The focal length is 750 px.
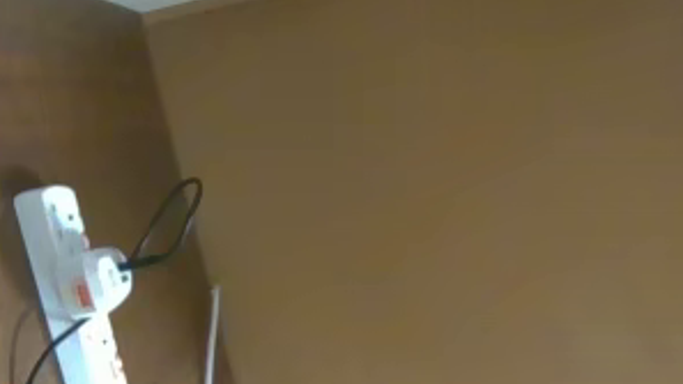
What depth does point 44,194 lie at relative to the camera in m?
0.608

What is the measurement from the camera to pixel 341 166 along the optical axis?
3.186 feet

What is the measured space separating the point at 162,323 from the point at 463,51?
0.484 m

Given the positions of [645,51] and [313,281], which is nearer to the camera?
[645,51]

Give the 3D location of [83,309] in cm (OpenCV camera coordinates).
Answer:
(-19.8, 9.2, 59.3)

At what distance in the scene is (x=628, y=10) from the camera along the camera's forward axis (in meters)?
0.904

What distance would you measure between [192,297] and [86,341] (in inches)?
12.86

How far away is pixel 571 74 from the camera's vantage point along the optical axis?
918 mm

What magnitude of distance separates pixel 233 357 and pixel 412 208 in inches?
12.53

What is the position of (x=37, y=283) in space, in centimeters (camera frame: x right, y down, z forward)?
(-23.8, 7.3, 60.6)

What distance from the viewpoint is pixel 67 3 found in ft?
2.573

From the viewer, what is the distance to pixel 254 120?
98.5 cm

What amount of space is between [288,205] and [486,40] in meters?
0.328

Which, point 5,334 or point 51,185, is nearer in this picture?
point 5,334

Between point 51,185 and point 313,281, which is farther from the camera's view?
point 313,281

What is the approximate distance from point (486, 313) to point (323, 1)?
44.9 cm

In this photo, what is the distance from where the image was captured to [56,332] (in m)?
0.610

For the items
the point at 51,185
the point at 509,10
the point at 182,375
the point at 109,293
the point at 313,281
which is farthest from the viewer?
the point at 313,281

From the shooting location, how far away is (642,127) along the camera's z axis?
91.1 cm

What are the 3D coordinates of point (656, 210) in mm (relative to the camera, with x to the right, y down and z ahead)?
(399, 23, 915)

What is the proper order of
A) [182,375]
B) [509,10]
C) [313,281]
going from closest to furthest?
[182,375], [509,10], [313,281]

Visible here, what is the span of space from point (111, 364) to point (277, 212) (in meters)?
0.384

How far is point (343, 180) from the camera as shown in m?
0.972
